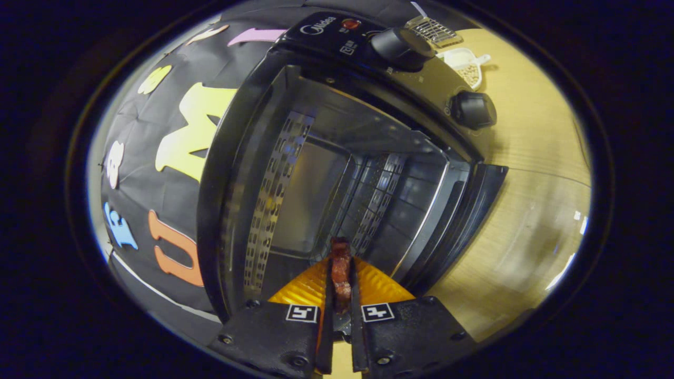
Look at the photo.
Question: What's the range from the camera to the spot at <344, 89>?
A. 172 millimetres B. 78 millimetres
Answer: B. 78 millimetres

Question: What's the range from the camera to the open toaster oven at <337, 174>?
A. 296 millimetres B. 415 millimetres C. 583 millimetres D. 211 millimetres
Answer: A. 296 millimetres

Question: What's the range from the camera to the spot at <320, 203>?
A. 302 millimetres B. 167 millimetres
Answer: A. 302 millimetres

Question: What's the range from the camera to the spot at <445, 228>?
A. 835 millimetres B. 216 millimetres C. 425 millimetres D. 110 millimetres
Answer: D. 110 millimetres

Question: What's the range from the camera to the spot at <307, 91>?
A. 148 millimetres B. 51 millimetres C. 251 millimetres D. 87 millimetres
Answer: D. 87 millimetres

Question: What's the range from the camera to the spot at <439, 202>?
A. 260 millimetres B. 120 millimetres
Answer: B. 120 millimetres

